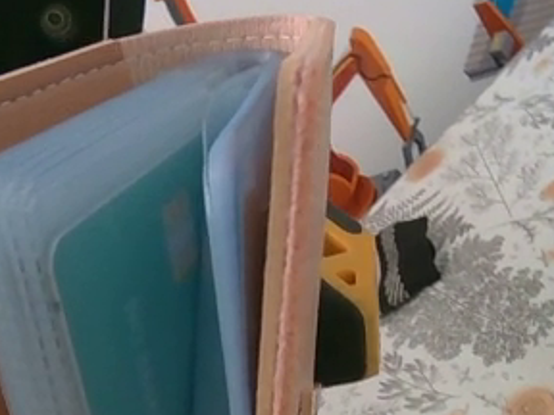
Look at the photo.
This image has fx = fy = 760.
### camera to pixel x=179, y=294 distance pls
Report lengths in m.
0.097 meters

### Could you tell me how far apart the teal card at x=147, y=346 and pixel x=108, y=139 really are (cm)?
2.6 centimeters

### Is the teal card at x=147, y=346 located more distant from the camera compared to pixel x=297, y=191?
yep

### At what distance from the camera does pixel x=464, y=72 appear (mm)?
813 millimeters

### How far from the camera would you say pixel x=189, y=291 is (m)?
0.099 meters

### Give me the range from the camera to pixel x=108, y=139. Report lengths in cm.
9.2 centimeters

